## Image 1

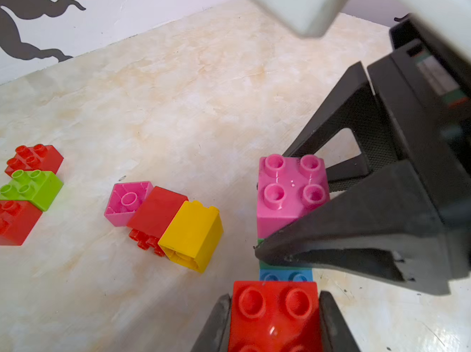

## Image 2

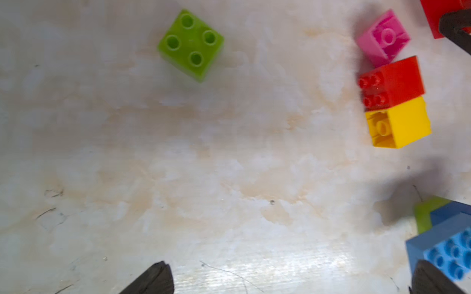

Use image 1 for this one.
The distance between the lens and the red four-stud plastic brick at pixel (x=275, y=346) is 7 centimetres.
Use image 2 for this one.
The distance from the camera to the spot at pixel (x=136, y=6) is 19 centimetres.
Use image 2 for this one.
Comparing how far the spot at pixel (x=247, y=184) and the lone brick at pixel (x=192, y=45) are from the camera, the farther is the spot at pixel (x=247, y=184).
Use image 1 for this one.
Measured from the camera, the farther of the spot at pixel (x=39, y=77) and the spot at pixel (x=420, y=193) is the spot at pixel (x=39, y=77).
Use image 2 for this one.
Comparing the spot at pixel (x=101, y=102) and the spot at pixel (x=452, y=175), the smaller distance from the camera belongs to the spot at pixel (x=101, y=102).
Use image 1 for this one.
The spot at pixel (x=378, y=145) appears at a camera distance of 11 centimetres.
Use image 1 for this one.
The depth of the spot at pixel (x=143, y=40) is 47 centimetres.
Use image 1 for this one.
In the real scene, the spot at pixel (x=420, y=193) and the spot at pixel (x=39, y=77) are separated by 51 centimetres, point to point.
